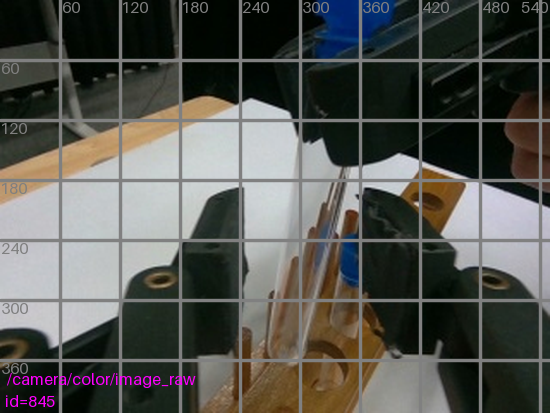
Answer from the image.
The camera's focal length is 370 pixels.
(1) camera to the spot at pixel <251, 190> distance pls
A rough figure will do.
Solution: 16 in.
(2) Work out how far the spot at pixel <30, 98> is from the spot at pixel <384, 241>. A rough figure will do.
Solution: They're about 93 in apart.
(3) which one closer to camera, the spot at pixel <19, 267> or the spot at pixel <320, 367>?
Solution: It looks like the spot at pixel <320, 367> is nearer.
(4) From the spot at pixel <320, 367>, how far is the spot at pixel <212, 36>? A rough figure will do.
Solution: About 53 in.
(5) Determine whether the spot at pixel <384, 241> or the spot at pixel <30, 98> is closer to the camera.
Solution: Going with the spot at pixel <384, 241>.
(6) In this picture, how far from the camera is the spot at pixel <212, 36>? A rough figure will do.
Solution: Depth: 51 in.
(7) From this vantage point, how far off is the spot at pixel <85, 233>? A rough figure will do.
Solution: Looks like 13 in.
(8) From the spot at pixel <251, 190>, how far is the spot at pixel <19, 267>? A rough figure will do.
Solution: I get 9 in.
